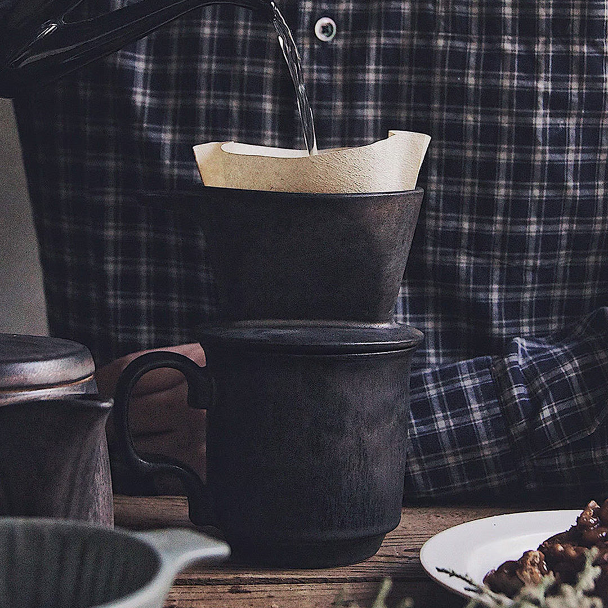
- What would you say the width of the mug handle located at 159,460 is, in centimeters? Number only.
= 4.2
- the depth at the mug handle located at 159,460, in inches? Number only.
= 23.3
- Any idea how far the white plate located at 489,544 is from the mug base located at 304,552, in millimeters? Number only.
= 77
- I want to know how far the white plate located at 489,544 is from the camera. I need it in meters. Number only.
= 0.579
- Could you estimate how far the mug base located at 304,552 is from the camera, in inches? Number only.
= 22.6
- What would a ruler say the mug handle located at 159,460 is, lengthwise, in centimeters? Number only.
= 7.3
